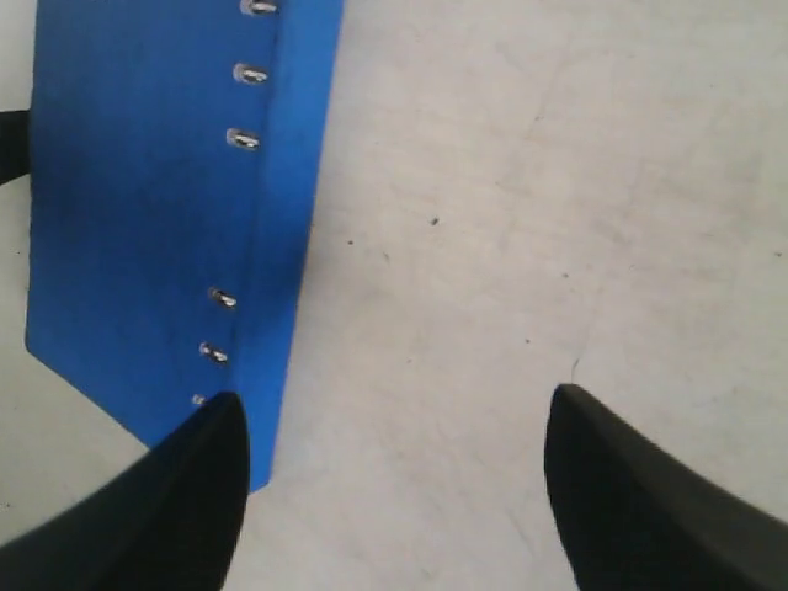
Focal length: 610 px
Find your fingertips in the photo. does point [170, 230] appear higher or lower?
Higher.
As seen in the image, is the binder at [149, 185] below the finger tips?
Nope.
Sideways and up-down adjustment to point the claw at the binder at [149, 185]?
Left by 8.6 centimetres / up by 2.7 centimetres.
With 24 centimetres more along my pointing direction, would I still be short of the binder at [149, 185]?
Nope.
